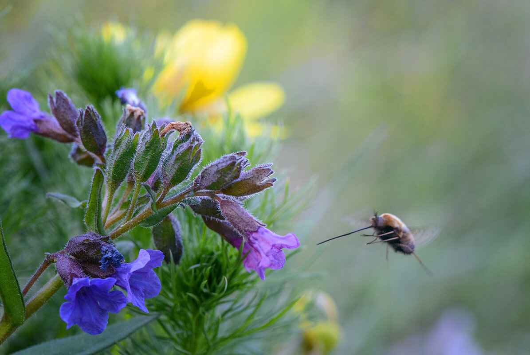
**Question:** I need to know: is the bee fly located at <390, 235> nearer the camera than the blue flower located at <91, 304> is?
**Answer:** no

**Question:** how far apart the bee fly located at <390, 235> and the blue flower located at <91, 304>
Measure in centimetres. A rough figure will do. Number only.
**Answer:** 7

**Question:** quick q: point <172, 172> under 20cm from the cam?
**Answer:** yes

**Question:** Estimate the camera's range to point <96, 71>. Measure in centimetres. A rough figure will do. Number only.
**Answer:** 19

